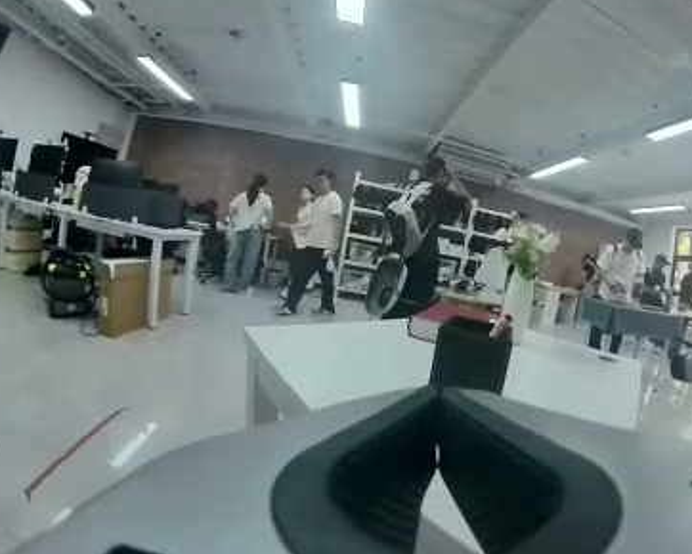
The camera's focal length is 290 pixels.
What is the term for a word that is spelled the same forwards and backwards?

Such a word is called a palindrome.

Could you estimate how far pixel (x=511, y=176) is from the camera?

405 cm

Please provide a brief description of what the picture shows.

A gripper points towards a white table holding a few items, in a large workspace where several people stand or walk among desks and shelves.

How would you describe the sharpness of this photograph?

Soft and somewhat blurry.

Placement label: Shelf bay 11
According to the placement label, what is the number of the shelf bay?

The shelf bay number is 11.

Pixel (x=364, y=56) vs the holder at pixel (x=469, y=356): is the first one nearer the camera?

no

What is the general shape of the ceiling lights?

The ceiling lights are long, narrow rectangles.

